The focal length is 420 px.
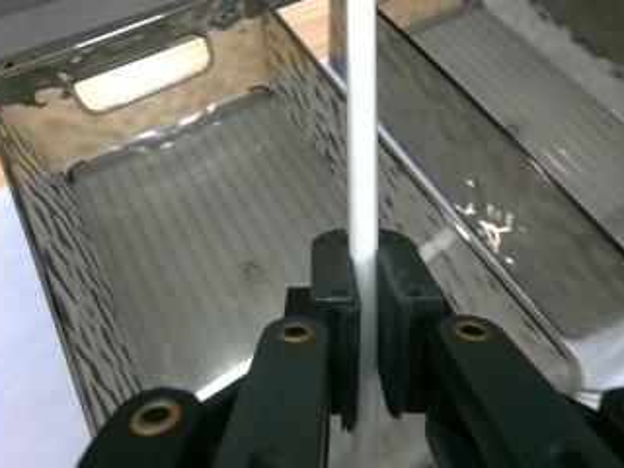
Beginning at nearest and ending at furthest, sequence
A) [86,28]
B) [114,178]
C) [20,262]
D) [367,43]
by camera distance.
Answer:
[367,43]
[20,262]
[114,178]
[86,28]

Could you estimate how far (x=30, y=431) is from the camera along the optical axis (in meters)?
0.208

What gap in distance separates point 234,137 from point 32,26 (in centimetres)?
152.8

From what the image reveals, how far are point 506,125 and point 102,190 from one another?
0.274 metres

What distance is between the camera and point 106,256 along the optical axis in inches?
9.83

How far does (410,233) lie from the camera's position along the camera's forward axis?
0.210 m

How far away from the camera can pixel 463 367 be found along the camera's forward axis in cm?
6.2

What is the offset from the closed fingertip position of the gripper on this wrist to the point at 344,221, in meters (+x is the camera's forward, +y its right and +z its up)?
(0.145, 0.006, 0.014)

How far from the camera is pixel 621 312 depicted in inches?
7.02

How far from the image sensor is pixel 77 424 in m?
0.209

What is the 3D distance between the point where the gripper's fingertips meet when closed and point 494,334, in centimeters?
4.7

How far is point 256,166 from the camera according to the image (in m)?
0.276

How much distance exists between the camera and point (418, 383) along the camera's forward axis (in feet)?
0.260

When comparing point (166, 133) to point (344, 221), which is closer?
point (344, 221)

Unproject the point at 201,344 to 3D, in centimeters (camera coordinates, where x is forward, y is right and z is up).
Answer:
(22.4, -5.8, -5.8)

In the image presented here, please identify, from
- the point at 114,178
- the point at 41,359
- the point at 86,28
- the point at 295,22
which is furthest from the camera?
the point at 86,28

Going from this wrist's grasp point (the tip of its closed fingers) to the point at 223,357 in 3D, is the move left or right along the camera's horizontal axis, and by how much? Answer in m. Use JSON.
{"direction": "left", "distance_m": 0.059}

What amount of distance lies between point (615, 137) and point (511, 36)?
11.5 centimetres

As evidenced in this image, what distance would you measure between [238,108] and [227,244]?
0.107m

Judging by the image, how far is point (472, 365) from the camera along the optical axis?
62 mm

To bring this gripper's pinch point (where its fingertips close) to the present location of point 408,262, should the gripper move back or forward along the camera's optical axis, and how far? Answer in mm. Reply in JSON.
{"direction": "back", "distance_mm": 21}

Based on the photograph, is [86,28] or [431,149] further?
[86,28]

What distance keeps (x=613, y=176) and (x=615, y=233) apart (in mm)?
44

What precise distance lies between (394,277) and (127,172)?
0.241 m

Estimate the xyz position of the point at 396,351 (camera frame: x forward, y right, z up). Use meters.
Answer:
(0.081, 0.016, -0.023)

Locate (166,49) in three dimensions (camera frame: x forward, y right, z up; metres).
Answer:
(0.251, -0.086, 0.109)

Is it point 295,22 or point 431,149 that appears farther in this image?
point 295,22
